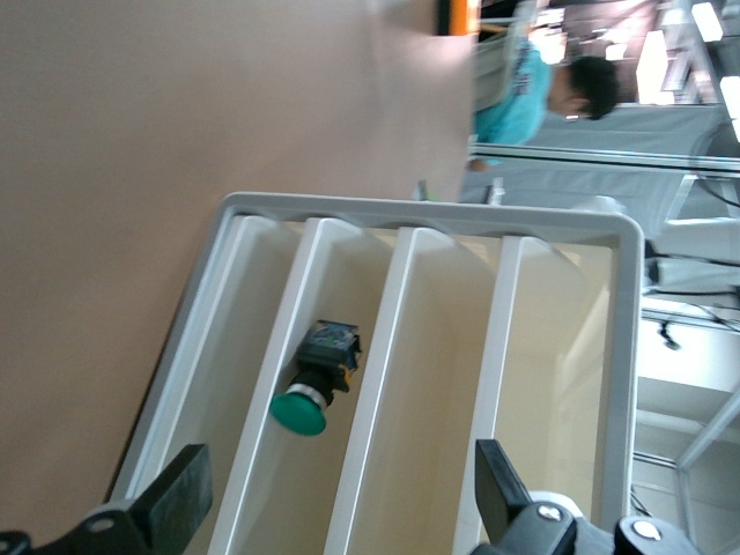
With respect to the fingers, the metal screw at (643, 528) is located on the right.
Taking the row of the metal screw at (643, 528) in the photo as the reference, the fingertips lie above it.
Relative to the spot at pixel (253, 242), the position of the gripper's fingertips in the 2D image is lower.
